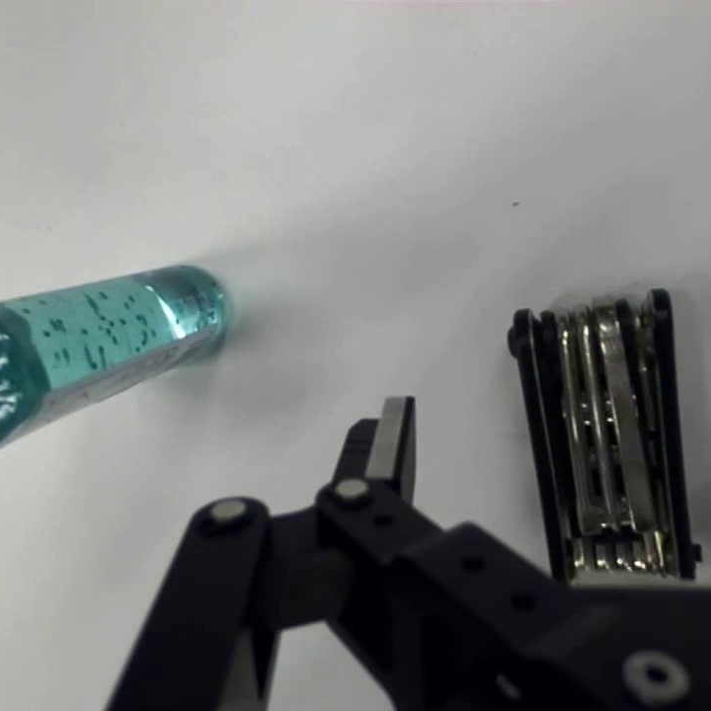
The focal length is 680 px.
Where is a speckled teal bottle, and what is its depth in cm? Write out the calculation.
Position in the image: (48, 352)
Opposite edges: (42, 293), (81, 407)
Span in pixels = sqrt((81 - 42)^2 + (407 - 293)^2) = 120 px
Physical span: about 2.9 cm
Distance = focal length * physical span / span in pixels = 680 * 2.9 / 120 = 16.4 cm
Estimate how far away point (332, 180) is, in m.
0.214
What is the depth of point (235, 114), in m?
0.214
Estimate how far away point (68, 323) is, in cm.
16.5
